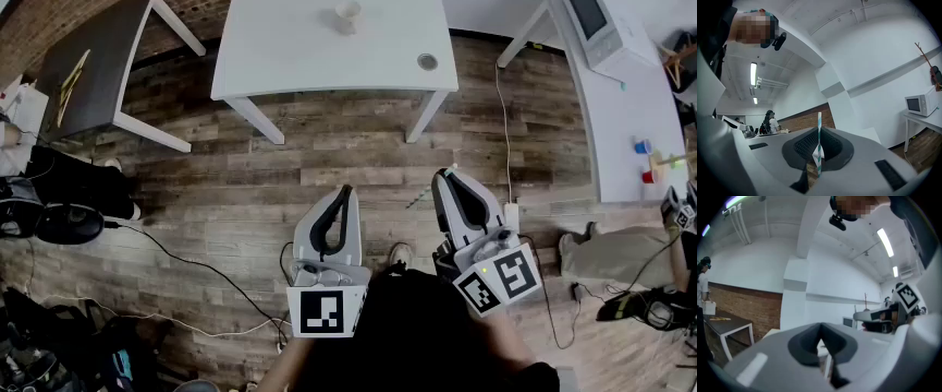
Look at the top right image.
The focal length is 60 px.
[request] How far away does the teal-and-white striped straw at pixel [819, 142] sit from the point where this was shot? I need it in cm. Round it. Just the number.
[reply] 10
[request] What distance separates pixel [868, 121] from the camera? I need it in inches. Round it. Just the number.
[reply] 32
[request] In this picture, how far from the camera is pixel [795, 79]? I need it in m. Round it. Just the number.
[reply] 2.04
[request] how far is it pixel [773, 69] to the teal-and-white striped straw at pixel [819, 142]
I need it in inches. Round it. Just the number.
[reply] 103
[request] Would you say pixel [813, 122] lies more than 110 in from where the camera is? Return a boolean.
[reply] false
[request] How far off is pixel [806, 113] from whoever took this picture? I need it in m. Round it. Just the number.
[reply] 1.73
